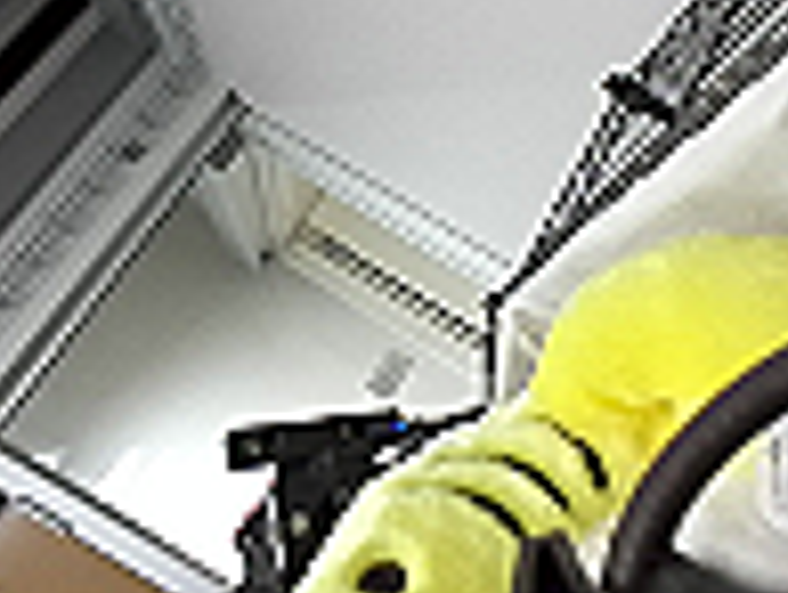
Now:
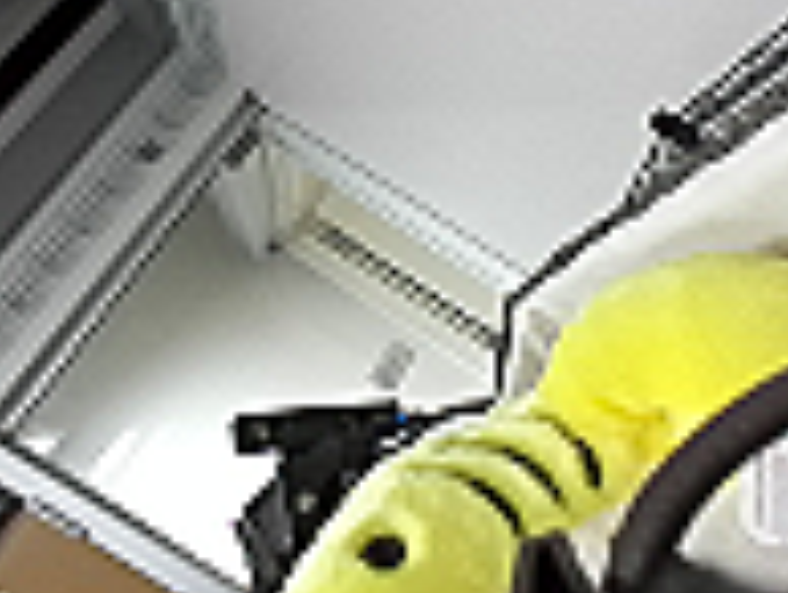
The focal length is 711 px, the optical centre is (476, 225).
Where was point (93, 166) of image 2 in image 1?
[77, 166]
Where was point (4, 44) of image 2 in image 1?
out of view
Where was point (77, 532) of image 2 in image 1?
[68, 531]
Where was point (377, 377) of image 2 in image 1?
[376, 385]
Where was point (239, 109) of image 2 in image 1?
[222, 109]
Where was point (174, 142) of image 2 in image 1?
[157, 142]
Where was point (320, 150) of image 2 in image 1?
[305, 150]
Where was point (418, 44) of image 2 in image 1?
[385, 27]
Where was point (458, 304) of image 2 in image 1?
[457, 312]
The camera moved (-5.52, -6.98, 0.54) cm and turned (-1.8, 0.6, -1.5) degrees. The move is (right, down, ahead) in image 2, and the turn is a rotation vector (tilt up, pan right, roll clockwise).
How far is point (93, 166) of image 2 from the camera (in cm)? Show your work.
Match in image 1: (77, 166)
Lens distortion: small
With the camera's turn undone = (77, 166) rotated by (1.8, -0.6, 1.5) degrees = (68, 132)
Disparity in y = 132 - 166 = -34 px
Pixels from centre = 132 - 225 = -93 px
Depth = (focal length × move down - pixels from centre × move ahead) / disparity = (711 × (-6.98) - (-93) × 0.54) / (-34) = (-4962.78 - (-50.22)) / (-34) = -4912.56 / (-34) = 144.5 cm
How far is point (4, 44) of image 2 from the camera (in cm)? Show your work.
Match in image 1: out of view, so can't triangulate
Depth ≈ 149.4 cm
